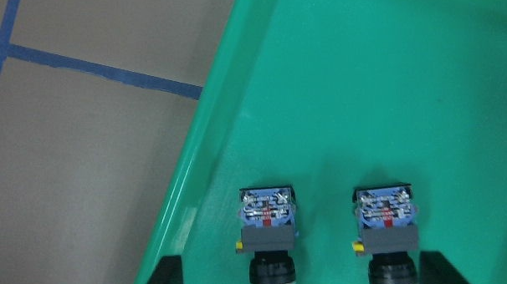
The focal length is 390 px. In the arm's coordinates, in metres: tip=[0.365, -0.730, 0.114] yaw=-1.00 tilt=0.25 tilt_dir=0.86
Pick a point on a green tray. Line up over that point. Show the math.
Green tray: at (374, 63)
Spot straight below the gripper: (299, 230)
Error right in the image: about 0.054 m
Error up in the image: about 0.108 m
Image right, in the arm's axes = (cos(yaw), sin(yaw)) = (cos(-1.00), sin(-1.00)) = (0.540, -0.841)
Image up, in the arm's axes = (-sin(yaw), cos(yaw)) = (0.841, 0.540)
Move = error right * image right + error up * image up = 0.054 * (0.540, -0.841) + 0.108 * (0.841, 0.540) = (0.120, 0.013) m
New position = tip + move = (0.365, -0.730) + (0.120, 0.013) = (0.485, -0.717) m
Length of the move = sqrt(0.120^2 + 0.013^2) = 0.121 m
Already lined up (within 0.02 m)? 0.121 >= 0.02, so no
